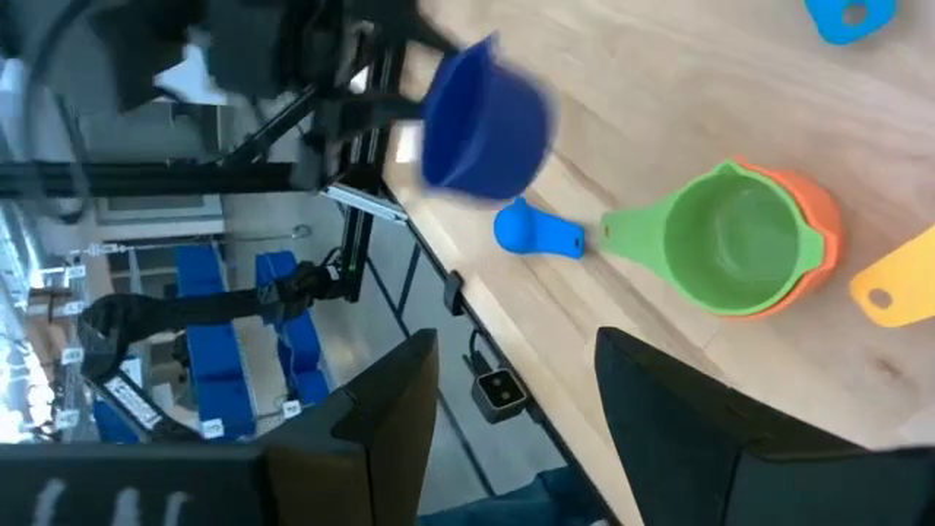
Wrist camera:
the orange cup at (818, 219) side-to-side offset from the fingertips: 157 mm to the right.
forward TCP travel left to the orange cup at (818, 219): 122 mm.
